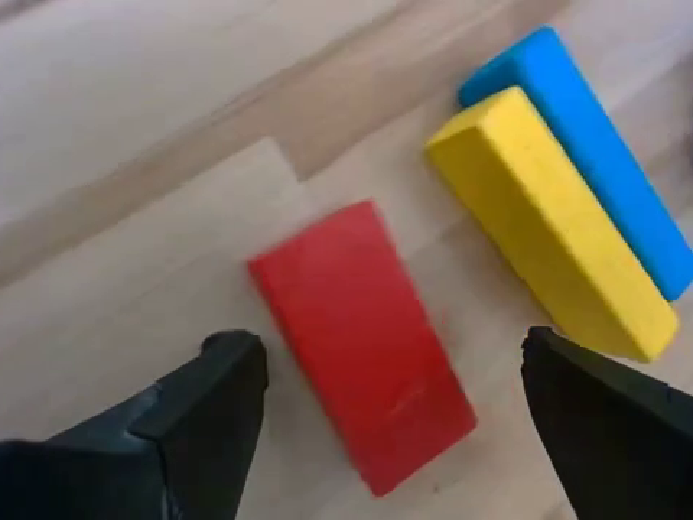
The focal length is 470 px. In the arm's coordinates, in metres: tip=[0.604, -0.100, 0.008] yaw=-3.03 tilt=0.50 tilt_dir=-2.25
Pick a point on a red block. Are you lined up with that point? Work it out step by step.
Red block: at (363, 344)
Spot straight below the gripper: (396, 345)
Error right in the picture ≈ -0.012 m
Error up in the picture ≈ 0.002 m
Picture right, in the arm's axes = (cos(yaw), sin(yaw)) = (cos(-3.03), sin(-3.03)) = (-0.994, -0.111)
Picture up, in the arm's axes = (-sin(yaw), cos(yaw)) = (0.111, -0.994)
Move = error right × picture right + error up × picture up = -0.012 × (-0.994, -0.111) + 0.002 × (0.111, -0.994) = (0.012, -0.001) m
New position = tip + move = (0.604, -0.100) + (0.012, -0.001) = (0.616, -0.101) m
Length of the move = √(0.012² + (-0.001)²) = 0.012 m
Lined up (within 0.02 m)? 0.012 < 0.02, so yes
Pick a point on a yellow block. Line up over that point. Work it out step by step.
Yellow block: at (552, 241)
Spot straight below the gripper: (396, 345)
Error right in the picture ≈ 0.031 m
Error up in the picture ≈ 0.024 m
Picture right, in the arm's axes = (cos(yaw), sin(yaw)) = (cos(-3.03), sin(-3.03)) = (-0.994, -0.111)
Picture up, in the arm's axes = (-sin(yaw), cos(yaw)) = (0.111, -0.994)
Move = error right × picture right + error up × picture up = 0.031 × (-0.994, -0.111) + 0.024 × (0.111, -0.994) = (-0.028, -0.027) m
New position = tip + move = (0.604, -0.100) + (-0.028, -0.027) = (0.576, -0.127) m
Length of the move = √((-0.028)² + (-0.027)²) = 0.039 m
Already lined up (within 0.02 m)? 0.039 ≥ 0.02, so no
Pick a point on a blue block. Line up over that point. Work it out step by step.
Blue block: at (605, 171)
Spot straight below the gripper: (396, 345)
Error right in the picture ≈ 0.043 m
Error up in the picture ≈ 0.039 m
Picture right, in the arm's axes = (cos(yaw), sin(yaw)) = (cos(-3.03), sin(-3.03)) = (-0.994, -0.111)
Picture up, in the arm's axes = (-sin(yaw), cos(yaw)) = (0.111, -0.994)
Move = error right × picture right + error up × picture up = 0.043 × (-0.994, -0.111) + 0.039 × (0.111, -0.994) = (-0.038, -0.044) m
New position = tip + move = (0.604, -0.100) + (-0.038, -0.044) = (0.566, -0.144) m
Length of the move = √((-0.038)² + (-0.044)²) = 0.058 m
Already lined up (within 0.02 m)? 0.058 ≥ 0.02, so no
